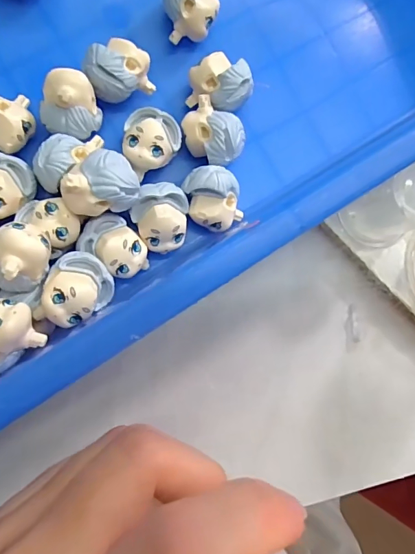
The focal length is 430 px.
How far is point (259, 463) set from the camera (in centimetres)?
20.0

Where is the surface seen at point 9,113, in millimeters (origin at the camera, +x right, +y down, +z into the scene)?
(-78, -64, 165)

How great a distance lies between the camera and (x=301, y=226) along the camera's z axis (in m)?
0.14

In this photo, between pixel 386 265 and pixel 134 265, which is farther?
pixel 386 265

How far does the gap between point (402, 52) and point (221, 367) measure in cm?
18.0

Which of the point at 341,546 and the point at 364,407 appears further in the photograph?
the point at 341,546

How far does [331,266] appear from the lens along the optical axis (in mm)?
209

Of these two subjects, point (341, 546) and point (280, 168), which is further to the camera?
point (341, 546)

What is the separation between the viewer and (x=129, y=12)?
19.0 centimetres

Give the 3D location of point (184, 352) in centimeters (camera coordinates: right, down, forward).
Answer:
(-1.0, 3.4, 19.7)

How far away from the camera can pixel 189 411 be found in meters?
0.20

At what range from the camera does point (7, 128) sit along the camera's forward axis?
0.540 ft

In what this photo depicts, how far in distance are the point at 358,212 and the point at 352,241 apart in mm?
14

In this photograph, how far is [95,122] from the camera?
0.17 metres

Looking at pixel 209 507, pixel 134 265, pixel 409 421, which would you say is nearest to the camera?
pixel 209 507

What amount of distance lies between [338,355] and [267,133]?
112 millimetres

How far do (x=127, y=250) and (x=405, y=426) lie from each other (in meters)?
0.16

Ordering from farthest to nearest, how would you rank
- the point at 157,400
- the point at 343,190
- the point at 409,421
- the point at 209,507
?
the point at 409,421
the point at 157,400
the point at 343,190
the point at 209,507

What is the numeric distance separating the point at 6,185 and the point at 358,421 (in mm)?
189

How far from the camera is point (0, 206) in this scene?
0.16 meters

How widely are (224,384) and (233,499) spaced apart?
104mm

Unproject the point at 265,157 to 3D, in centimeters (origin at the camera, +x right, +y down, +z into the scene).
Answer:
(2.8, -5.7, 20.3)

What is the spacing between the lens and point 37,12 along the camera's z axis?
184 mm
